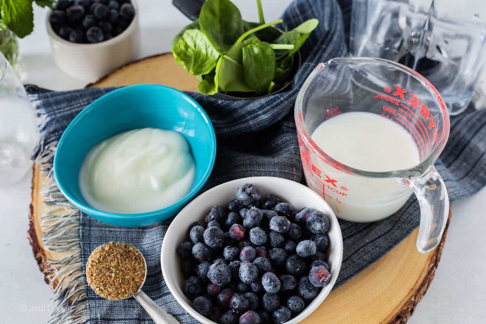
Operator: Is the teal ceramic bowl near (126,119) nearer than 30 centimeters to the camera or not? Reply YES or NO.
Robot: NO.
